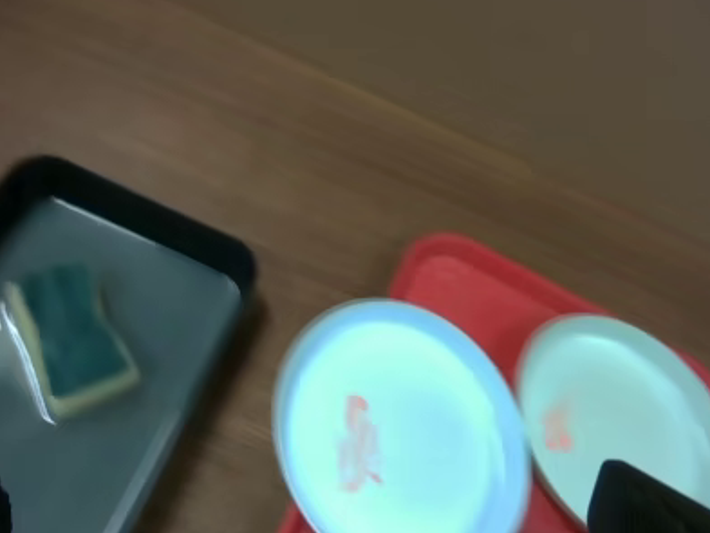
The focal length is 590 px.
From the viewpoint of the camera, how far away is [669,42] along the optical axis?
1.605 feet

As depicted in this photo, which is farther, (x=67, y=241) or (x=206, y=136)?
(x=206, y=136)

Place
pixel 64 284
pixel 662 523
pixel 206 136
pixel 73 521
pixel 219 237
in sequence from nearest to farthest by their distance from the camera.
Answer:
pixel 662 523 → pixel 73 521 → pixel 64 284 → pixel 219 237 → pixel 206 136

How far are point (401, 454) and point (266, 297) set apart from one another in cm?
14.9

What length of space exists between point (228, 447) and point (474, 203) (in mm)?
323

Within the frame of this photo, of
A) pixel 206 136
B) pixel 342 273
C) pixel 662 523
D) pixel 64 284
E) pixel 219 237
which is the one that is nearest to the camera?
pixel 662 523

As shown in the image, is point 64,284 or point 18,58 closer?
point 64,284

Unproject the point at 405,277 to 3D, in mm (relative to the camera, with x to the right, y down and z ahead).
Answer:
(39, 9, 476)

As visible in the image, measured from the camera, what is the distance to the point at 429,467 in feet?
1.286

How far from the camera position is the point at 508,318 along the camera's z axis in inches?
19.44

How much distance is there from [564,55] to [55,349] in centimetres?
46.2

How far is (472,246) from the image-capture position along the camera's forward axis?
50.7cm

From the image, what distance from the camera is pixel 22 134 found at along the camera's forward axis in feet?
1.464

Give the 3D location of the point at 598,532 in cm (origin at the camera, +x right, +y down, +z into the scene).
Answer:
(3.9, 4.2, 9.5)

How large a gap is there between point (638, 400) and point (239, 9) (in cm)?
50.1

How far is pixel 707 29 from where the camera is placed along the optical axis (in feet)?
1.559

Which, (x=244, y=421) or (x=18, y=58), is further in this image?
(x=18, y=58)

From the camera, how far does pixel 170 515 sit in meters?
0.335

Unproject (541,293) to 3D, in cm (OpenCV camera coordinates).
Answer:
(15.6, 2.3, 51.1)

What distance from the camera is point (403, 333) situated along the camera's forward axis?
429mm

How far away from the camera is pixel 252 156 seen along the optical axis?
507mm

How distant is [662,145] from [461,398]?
1.029 feet

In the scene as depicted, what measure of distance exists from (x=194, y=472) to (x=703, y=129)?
19.77 inches
